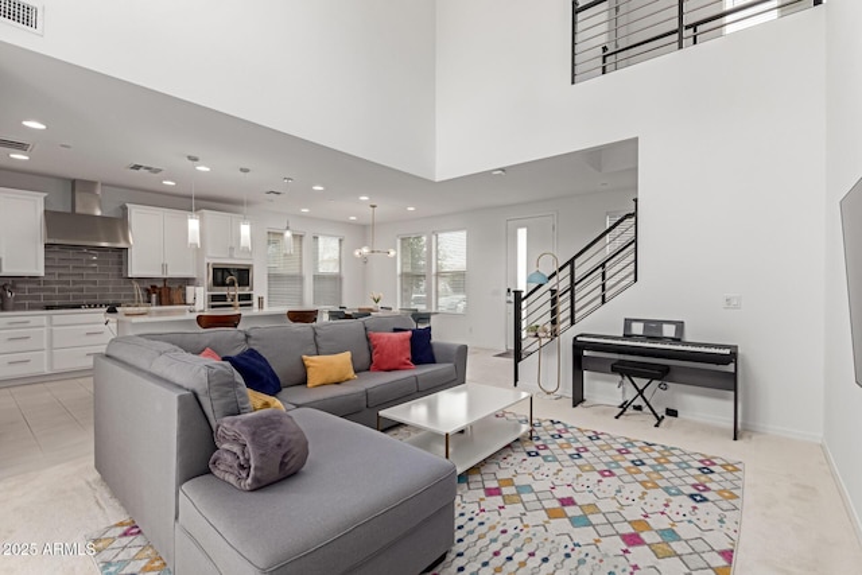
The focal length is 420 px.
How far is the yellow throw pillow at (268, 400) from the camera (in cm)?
233.8
